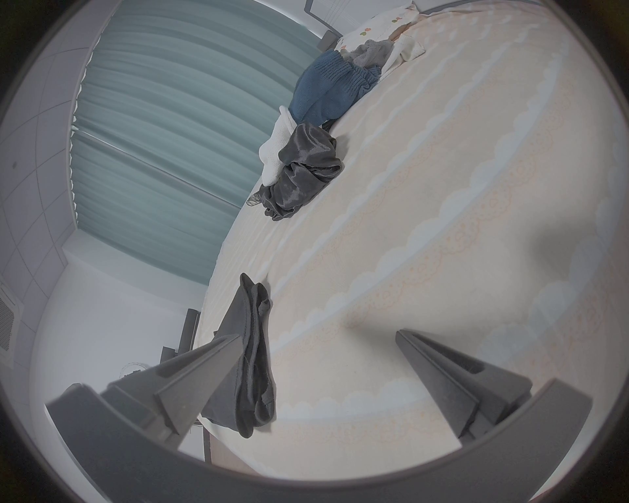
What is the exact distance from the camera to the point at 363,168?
0.178 metres

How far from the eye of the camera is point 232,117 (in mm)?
1095

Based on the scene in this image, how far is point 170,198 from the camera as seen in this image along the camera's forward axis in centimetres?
143.8

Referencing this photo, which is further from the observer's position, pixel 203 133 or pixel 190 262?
pixel 190 262

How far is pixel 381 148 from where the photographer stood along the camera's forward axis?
165 millimetres

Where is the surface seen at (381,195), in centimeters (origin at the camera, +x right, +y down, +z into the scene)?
(6.1, -5.0, 14.1)

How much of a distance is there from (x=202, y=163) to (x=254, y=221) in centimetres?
130.1

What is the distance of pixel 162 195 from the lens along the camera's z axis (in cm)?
139.1

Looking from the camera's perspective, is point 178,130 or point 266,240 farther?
point 178,130

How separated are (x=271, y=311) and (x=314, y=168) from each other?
0.211m

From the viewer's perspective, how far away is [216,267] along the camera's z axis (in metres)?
1.282

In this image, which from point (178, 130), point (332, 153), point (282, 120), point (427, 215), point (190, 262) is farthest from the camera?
point (190, 262)

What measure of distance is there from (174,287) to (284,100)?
275.9 centimetres

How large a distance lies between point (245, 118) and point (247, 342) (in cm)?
161.4

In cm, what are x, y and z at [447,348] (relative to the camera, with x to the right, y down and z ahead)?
(6.4, 4.7, 6.2)

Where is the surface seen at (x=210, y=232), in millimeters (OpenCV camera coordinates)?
(-1237, -226, 1843)

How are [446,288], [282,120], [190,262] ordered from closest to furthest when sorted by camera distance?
[446,288]
[282,120]
[190,262]

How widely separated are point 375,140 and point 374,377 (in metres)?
0.235

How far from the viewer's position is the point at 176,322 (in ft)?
6.880

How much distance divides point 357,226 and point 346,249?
0.075ft

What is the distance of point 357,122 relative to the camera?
23.8cm

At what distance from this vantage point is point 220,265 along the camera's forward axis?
1.031 m

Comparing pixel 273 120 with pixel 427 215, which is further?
pixel 273 120
